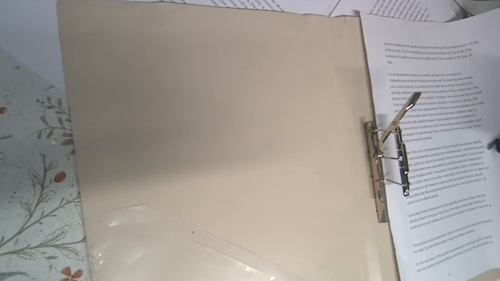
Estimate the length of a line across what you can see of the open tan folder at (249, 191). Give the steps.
True size: about 26.0 cm
Opposite edges: (83, 215), (370, 175)
Apparent size = sqrt((370 - 83)^2 + (215 - 175)^2) = 290 px
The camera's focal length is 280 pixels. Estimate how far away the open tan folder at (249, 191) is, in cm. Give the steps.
Depth = focal length * true size / apparent size = 280 * 26.0 / 290 = 25.1 cm
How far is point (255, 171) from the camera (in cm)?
24.0
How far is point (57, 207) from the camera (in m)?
0.19
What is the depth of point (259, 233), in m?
0.24
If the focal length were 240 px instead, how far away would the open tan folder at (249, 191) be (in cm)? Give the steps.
Depth = focal length * true size / apparent size = 240 * 26.0 / 290 = 21.5 cm
